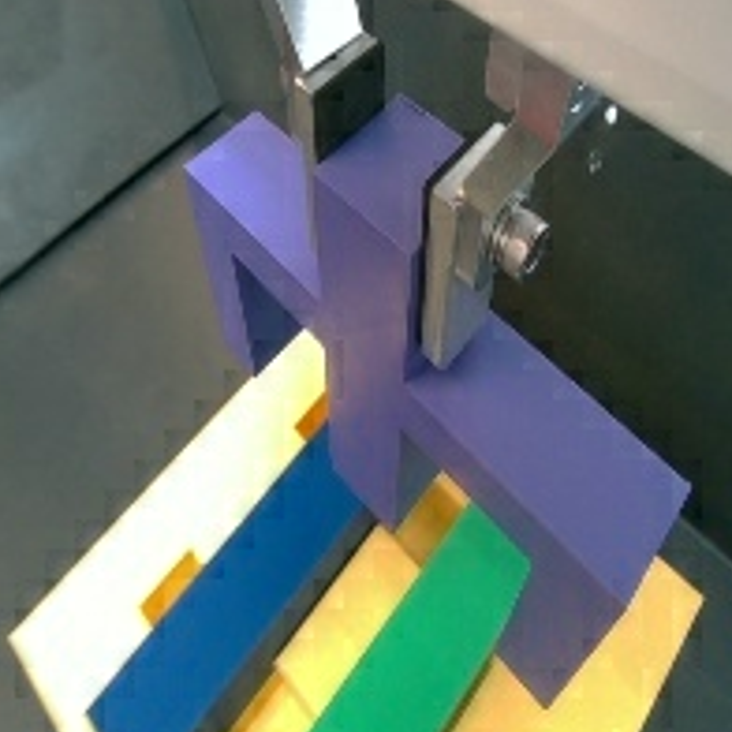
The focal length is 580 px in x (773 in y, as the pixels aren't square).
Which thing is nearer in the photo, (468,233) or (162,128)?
(468,233)

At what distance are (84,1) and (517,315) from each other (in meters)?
0.39

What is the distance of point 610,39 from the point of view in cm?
6.8

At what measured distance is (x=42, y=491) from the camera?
36.4cm

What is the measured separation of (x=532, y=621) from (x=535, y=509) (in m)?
0.04

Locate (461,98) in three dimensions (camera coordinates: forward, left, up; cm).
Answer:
(33.6, -5.4, 11.4)

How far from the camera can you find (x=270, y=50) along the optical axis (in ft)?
1.43

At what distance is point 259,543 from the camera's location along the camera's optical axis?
0.26m

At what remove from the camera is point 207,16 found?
490mm

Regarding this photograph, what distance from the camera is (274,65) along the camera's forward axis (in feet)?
1.45

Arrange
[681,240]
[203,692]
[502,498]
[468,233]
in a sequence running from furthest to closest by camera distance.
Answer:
[681,240] > [203,692] > [502,498] > [468,233]

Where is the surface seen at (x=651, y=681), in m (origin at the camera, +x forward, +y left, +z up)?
(0.249, -0.125, -0.104)

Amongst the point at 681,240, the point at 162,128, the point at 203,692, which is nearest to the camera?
the point at 203,692

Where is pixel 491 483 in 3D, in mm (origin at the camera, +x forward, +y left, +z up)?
(141, -30, -21)

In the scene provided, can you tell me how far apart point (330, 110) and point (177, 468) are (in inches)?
8.35

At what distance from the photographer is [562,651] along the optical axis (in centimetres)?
15.4

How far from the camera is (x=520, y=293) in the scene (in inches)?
14.42

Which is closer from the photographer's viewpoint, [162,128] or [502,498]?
[502,498]

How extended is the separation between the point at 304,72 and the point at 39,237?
401 mm

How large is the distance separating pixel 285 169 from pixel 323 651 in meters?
0.16

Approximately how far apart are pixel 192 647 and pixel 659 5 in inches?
9.23

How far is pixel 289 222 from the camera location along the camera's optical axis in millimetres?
178

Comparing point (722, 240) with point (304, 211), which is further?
point (722, 240)
